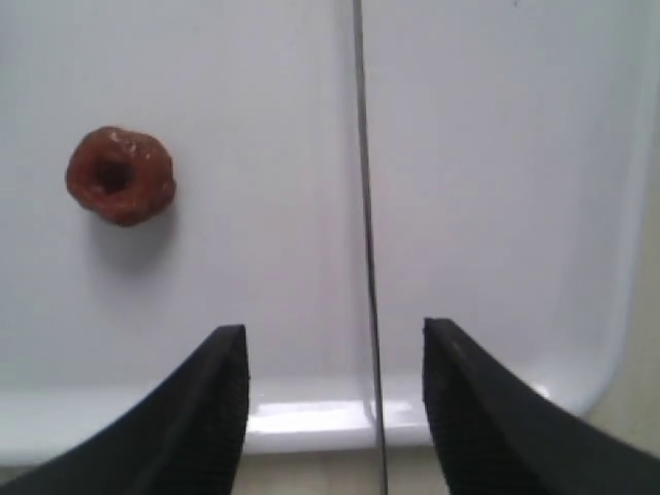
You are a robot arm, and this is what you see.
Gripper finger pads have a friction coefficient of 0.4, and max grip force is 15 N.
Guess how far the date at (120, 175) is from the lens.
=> About 0.124 m
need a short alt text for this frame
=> Wrist-camera view of a reddish-brown ring-like piece and a thin rod over a white tray.
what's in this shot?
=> A reddish-brown piece with a hole in it sits in a white tray, with a thin dark rod running down the view between black gripper fingers.
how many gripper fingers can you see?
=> Two gripper fingers are visible.
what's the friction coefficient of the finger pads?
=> 0.4
